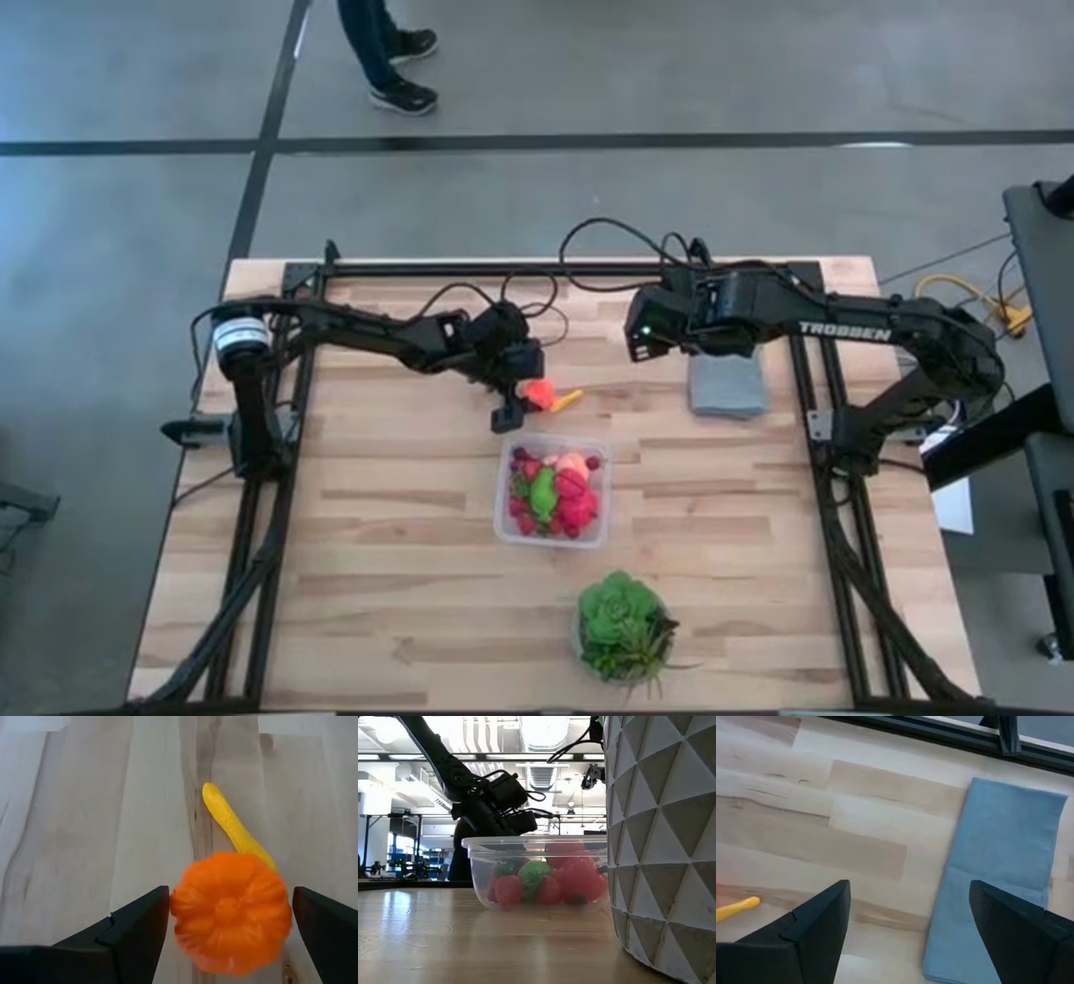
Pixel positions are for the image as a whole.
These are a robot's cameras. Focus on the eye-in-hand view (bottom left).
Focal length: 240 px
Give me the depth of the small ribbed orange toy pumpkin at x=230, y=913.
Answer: Maybe 9.5 centimetres.
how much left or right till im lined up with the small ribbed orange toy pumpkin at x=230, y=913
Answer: 0.2 centimetres left, more or less.
